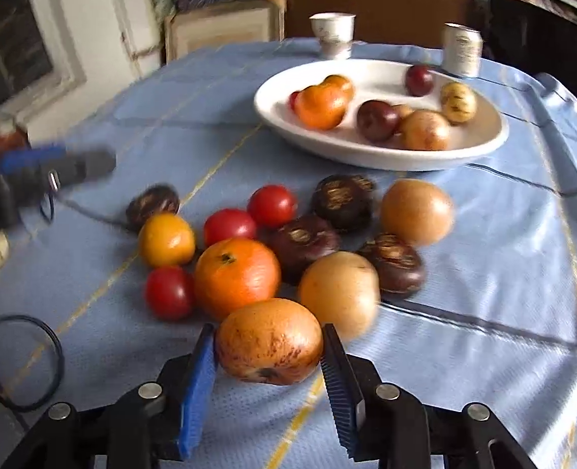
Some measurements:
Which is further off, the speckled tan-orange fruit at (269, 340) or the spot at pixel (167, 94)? the spot at pixel (167, 94)
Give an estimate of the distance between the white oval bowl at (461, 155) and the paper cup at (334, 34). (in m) approximately 0.398 metres
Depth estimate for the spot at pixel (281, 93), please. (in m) approximately 0.328 metres
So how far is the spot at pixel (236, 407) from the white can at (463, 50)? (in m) approximately 0.553 metres
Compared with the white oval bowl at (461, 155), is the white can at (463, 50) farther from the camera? yes
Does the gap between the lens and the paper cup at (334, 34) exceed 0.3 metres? yes
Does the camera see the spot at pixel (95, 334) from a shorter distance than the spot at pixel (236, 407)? no
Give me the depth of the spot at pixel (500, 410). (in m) approximately 0.110 metres
